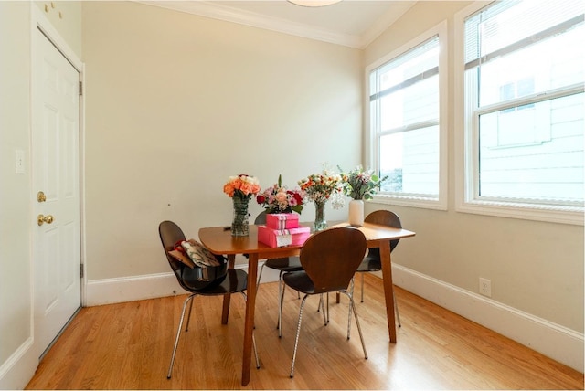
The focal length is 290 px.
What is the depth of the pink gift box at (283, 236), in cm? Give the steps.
Endpoints: (257, 234), (310, 236)
Physical size: about 32.0 cm
Size in pixels = sqrt((310 - 257)^2 + (236 - 234)^2) = 53 px
Depth = focal length * physical size / size in pixels = 290 * 32.0 / 53 = 175.1 cm
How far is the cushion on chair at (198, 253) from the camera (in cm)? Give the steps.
Endpoints: (183, 241), (213, 266)
Physical size: about 24.3 cm
Size in pixels = sqrt((213 - 183)^2 + (266 - 241)^2) = 39 px
Depth = focal length * physical size / size in pixels = 290 * 24.3 / 39 = 180.7 cm
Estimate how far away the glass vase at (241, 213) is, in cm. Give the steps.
Endpoints: (240, 196), (239, 236)
Physical size: about 27.3 cm
Size in pixels = sqrt((240 - 239)^2 + (236 - 196)^2) = 40 px
Depth = focal length * physical size / size in pixels = 290 * 27.3 / 40 = 197.9 cm
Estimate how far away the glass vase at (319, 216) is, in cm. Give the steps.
Endpoints: (321, 200), (320, 231)
Physical size: about 23.0 cm
Size in pixels = sqrt((321 - 320)^2 + (231 - 200)^2) = 31 px
Depth = focal length * physical size / size in pixels = 290 * 23.0 / 31 = 215.2 cm
